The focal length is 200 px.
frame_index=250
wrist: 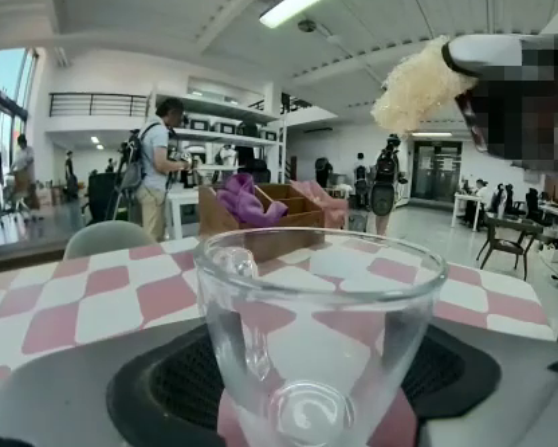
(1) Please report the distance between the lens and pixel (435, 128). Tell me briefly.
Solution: That's 4.63 m.
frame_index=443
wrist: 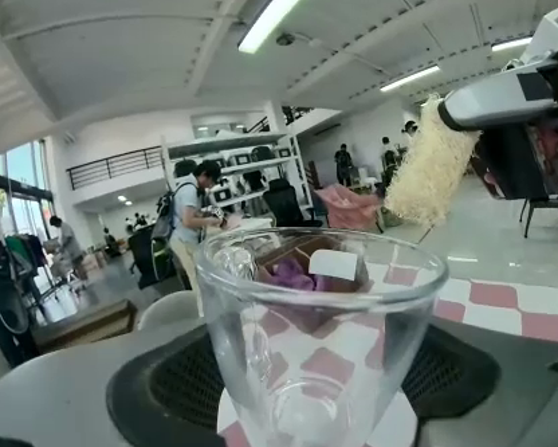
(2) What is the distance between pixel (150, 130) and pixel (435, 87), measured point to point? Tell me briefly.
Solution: I'd say 9.26 m.
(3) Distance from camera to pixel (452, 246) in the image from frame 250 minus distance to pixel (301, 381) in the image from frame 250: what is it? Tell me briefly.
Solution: Close to 2.43 m.
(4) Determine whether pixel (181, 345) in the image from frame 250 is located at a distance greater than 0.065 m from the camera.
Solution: Yes.
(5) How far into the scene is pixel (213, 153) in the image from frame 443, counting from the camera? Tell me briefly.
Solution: Looks like 2.77 m.
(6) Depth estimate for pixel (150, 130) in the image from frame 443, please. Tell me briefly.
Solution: 6.50 m from the camera.
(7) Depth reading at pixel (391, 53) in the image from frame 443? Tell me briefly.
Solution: The depth is 2.45 m.
